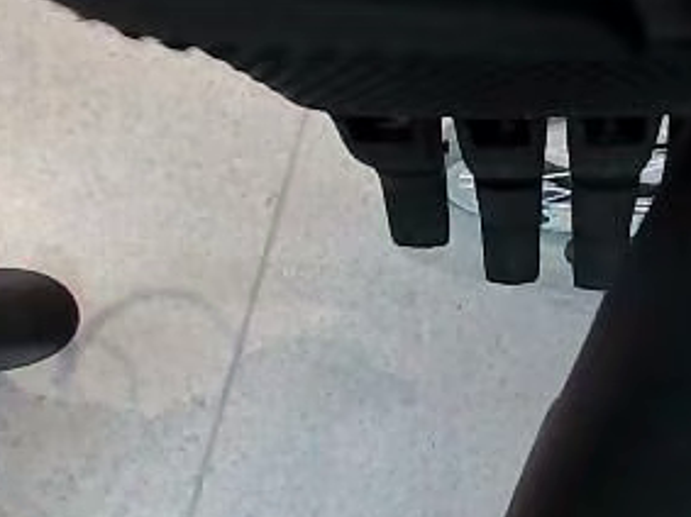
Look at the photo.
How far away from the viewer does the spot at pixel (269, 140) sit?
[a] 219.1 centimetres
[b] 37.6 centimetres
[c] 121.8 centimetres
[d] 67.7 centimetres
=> [d] 67.7 centimetres
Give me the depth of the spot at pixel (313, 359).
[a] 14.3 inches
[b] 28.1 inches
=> [b] 28.1 inches
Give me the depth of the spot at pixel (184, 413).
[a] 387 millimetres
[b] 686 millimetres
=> [b] 686 millimetres
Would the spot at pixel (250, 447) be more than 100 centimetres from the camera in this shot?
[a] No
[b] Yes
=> [a] No
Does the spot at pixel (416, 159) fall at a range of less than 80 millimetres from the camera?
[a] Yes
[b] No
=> [b] No
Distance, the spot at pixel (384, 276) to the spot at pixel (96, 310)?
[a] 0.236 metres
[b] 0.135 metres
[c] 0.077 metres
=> [a] 0.236 metres
